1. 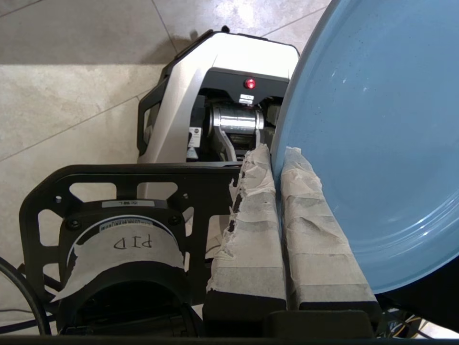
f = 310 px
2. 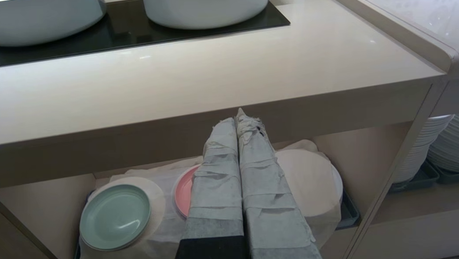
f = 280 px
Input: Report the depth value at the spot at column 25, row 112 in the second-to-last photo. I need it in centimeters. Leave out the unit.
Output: 96.2
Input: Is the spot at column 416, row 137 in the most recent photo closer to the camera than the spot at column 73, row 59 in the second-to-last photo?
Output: Yes
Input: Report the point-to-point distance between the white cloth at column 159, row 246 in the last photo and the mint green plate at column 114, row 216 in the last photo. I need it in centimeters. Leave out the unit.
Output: 15.3
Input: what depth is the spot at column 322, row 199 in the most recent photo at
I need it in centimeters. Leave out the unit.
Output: 78.4
